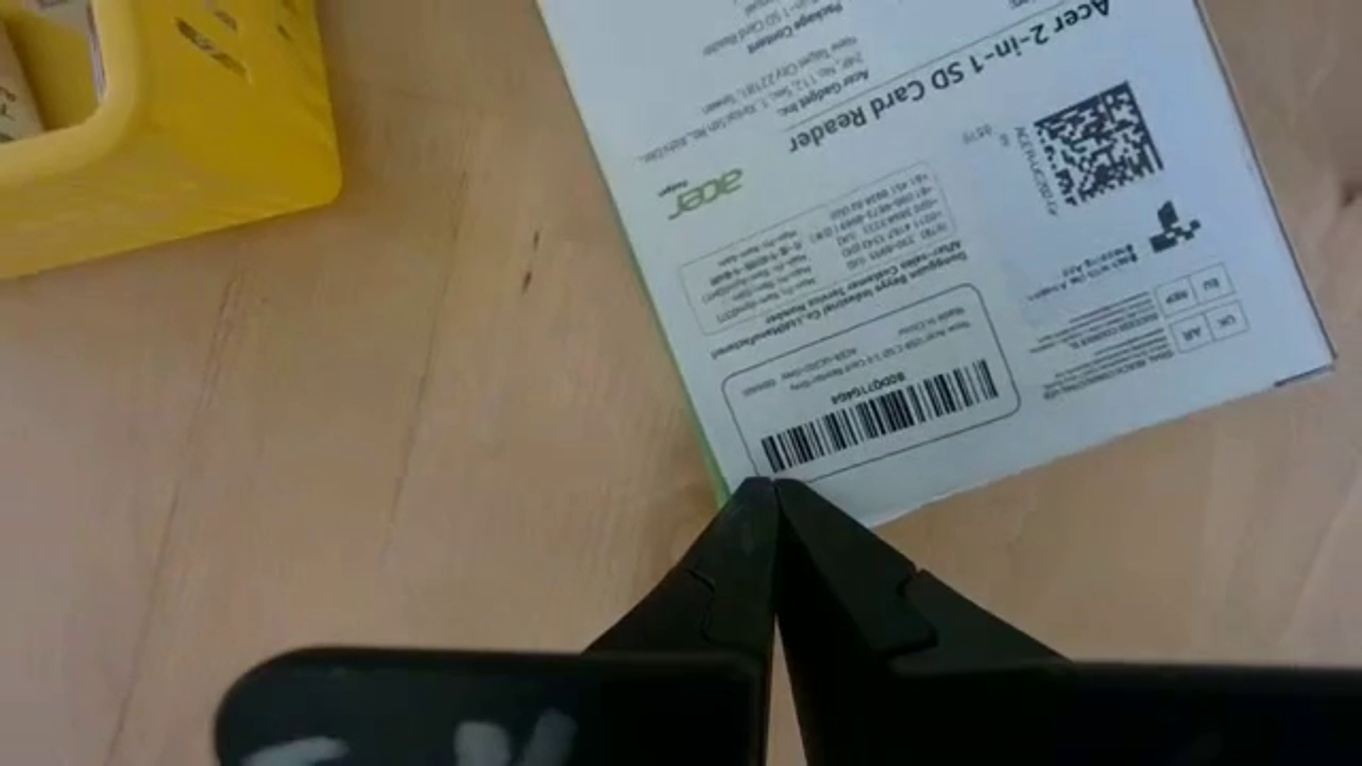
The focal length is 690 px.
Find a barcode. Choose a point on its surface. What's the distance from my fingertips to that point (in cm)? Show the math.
Where the fingertips would meet: pixel (751, 510), depth ≈ 11.0 cm
Barcode: pixel (952, 392), depth ≈ 10.6 cm
Ahead = object depth - fingertip depth = 10.6 - 11.0 = -0.4 cm
Right of the fingertips ≈ 3.1 cm
Down from the fingertips ≈ -1.9 cm
Straight-line distance = √(ahead² + right² + down²) = √((-0.4)² + 3.1² + (-1.9)²) = 3.7 cm
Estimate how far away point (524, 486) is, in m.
0.13
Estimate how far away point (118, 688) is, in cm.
14.0
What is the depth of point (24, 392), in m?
0.14
